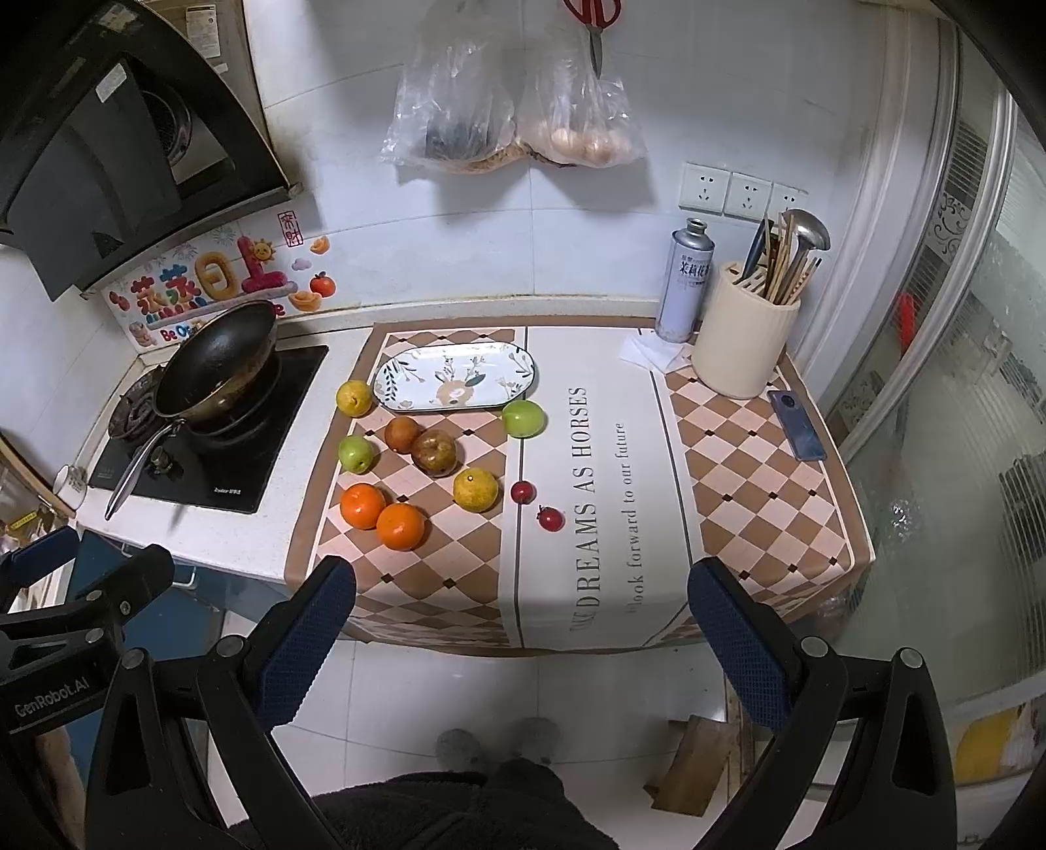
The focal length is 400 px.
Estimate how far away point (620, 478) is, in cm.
56.1
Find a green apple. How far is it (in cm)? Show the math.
Pixel: (524, 417)
Edge pixels: (504, 424), (543, 411)
Size in the image = √((543 − 504)² + (424 − 411)²) = 41 px
True size ≈ 6.1 cm
Depth = focal length × true size / size in the image = 400 × 6.1 / 41 = 59.5 cm
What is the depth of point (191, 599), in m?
0.951
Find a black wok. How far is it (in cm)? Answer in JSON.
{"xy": [219, 361], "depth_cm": 67.2}
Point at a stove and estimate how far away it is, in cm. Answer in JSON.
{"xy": [219, 467], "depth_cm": 59.6}
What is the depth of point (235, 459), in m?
0.605
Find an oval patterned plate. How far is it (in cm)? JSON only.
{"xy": [474, 376], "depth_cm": 68.8}
